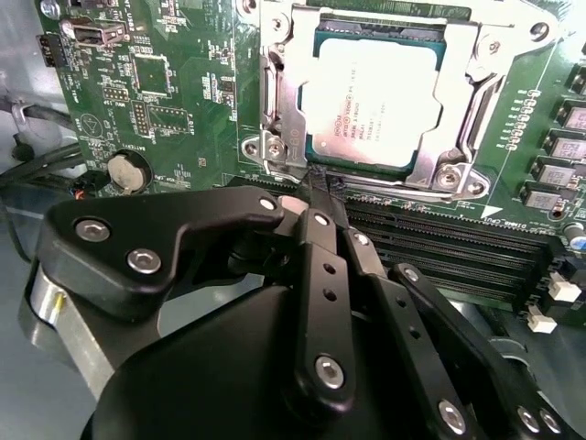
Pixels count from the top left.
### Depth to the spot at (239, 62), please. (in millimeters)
141 mm, roughly.

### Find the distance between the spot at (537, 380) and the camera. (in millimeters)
Somewhere near 148 mm.

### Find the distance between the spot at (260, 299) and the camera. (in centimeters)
8.2 cm, roughly.

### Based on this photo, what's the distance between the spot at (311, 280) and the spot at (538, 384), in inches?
About 5.0 in apart.

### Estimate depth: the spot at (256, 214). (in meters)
Roughly 0.104 m from the viewpoint.

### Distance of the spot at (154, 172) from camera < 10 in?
Yes

